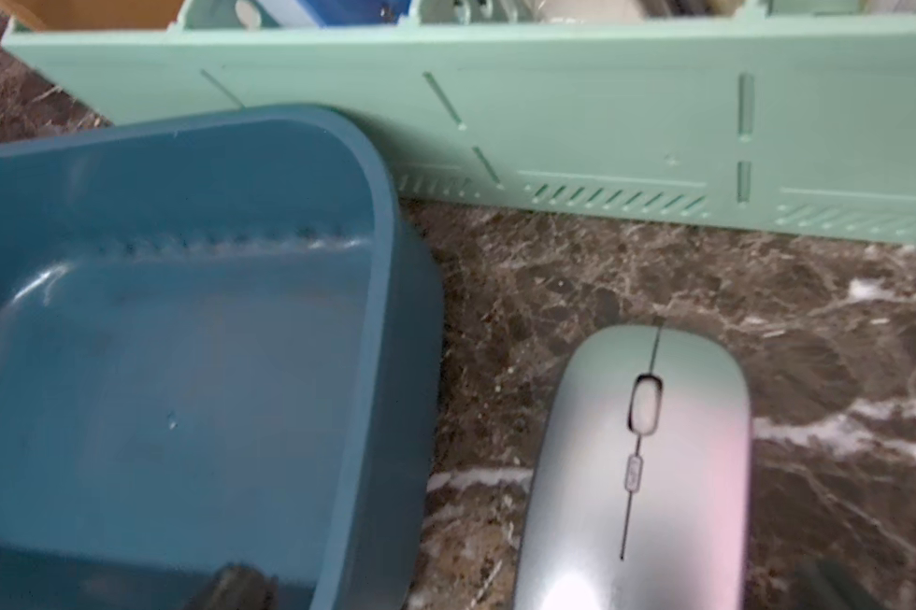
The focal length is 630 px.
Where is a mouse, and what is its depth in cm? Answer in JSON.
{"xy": [628, 593], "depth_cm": 15.5}
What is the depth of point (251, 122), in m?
0.20
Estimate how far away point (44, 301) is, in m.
0.28
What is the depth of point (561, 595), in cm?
16.0
